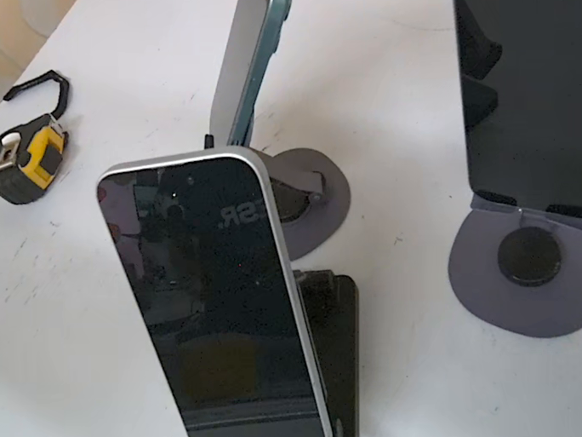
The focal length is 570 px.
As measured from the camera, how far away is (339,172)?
1.295 ft

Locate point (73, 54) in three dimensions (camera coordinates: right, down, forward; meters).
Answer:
(-0.219, -0.154, 0.571)

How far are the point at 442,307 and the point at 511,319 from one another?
37mm

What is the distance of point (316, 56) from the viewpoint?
459mm

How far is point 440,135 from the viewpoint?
38.6cm

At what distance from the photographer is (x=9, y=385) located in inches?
15.62

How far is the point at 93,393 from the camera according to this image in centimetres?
37.2

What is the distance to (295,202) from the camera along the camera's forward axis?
15.30 inches

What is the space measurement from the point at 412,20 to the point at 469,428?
0.939ft

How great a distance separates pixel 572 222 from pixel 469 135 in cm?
6.6

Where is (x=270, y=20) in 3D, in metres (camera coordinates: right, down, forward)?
(-0.009, -0.080, 0.249)

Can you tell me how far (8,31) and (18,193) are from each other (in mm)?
262

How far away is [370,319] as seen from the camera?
1.109ft

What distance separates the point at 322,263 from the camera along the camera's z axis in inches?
14.40

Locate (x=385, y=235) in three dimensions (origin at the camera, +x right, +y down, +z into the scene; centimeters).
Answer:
(5.9, 1.0, 36.2)

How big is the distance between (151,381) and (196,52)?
0.279 m

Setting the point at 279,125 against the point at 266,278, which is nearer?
the point at 266,278

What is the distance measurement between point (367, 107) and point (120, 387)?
0.248 metres

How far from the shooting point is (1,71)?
2.101ft
